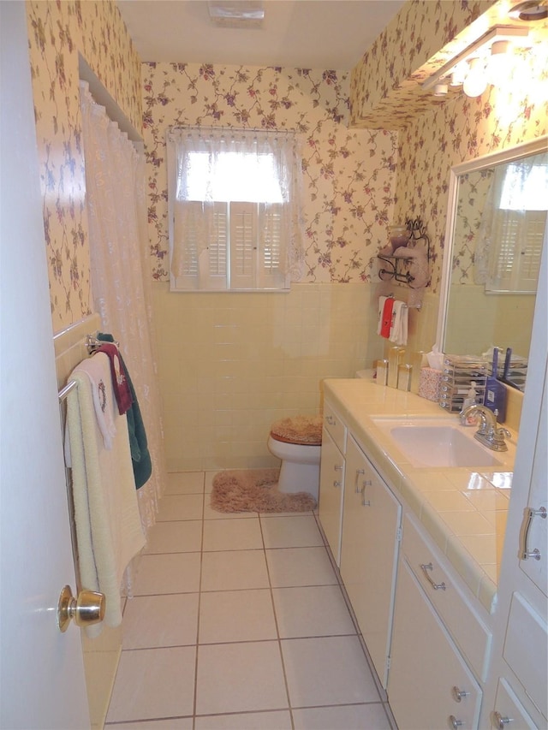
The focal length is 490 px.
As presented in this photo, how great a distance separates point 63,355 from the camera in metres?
1.37

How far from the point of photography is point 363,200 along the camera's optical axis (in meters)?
3.25

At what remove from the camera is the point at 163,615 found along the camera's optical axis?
2.17 m

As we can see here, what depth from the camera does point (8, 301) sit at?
60 cm

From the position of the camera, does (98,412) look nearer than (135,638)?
Yes

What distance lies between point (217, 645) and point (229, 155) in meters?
2.67

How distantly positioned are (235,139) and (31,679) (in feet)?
9.92

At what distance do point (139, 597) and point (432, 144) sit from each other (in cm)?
270

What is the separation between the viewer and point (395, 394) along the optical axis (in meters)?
2.44

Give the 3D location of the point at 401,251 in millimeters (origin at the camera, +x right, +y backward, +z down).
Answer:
(701, -2725, -628)

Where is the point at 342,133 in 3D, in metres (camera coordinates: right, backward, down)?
(0.43, -3.16, -1.48)

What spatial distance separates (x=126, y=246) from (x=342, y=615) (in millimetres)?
1967

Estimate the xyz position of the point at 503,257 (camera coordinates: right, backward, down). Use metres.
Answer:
(0.91, -1.97, -0.43)

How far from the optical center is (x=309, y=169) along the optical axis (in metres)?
3.18

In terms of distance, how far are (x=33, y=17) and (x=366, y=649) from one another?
2.30 meters

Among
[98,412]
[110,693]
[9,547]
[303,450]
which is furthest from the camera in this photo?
[303,450]

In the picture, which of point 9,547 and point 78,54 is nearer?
point 9,547

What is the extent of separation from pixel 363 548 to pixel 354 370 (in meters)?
1.74

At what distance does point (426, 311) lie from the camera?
2639 mm

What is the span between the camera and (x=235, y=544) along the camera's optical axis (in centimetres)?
269

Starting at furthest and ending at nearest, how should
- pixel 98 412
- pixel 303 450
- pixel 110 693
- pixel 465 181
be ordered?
pixel 303 450 > pixel 465 181 > pixel 110 693 > pixel 98 412

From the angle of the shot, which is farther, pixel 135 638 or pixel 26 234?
pixel 135 638

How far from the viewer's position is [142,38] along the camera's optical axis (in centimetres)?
261
